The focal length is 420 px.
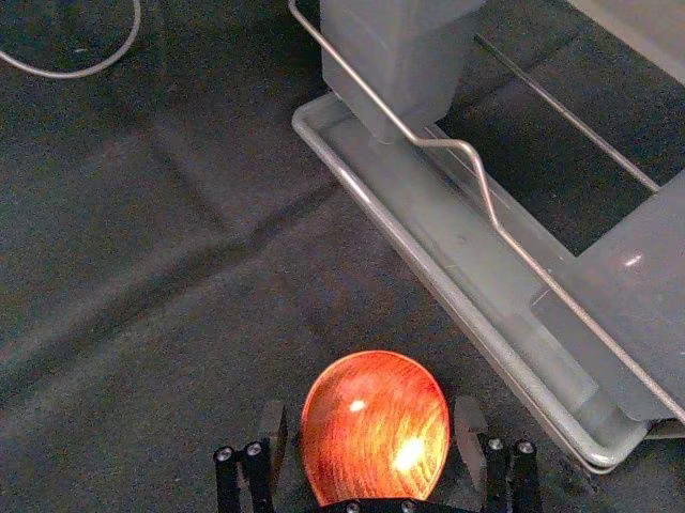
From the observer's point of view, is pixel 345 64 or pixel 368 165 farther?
pixel 368 165

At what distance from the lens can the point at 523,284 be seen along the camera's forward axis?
211mm

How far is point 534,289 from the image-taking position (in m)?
0.210

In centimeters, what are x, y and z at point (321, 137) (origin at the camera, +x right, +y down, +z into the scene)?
(-1.2, -7.1, 25.0)

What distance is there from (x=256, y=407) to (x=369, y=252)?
98 mm

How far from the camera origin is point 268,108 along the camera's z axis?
27.3 cm

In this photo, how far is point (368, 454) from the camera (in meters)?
0.172

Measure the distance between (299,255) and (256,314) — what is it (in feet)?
0.129

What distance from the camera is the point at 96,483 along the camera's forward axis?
0.183 meters

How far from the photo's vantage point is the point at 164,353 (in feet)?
0.678

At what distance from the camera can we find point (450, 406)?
19.9 centimetres

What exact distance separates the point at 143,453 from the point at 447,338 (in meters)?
0.152

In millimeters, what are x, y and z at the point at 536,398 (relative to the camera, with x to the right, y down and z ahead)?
(87, 63, 187)

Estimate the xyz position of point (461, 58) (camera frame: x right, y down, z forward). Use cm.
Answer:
(5.2, -8.6, 18.1)

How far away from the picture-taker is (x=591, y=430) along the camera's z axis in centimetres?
17.9

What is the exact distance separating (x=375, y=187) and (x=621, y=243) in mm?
134

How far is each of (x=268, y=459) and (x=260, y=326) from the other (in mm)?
91

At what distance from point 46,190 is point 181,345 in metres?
0.131

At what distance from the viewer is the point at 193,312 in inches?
8.48

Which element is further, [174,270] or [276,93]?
[276,93]

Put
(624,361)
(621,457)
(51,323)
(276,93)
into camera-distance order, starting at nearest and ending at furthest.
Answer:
(624,361) → (621,457) → (51,323) → (276,93)

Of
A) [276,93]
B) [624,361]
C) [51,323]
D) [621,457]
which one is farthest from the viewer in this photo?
[276,93]
